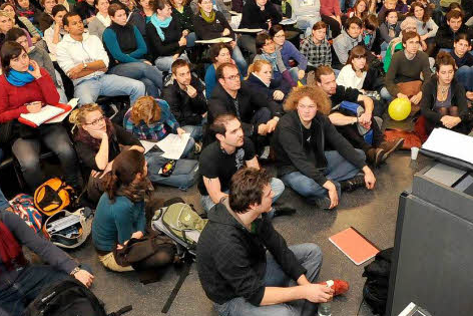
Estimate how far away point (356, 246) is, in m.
3.164
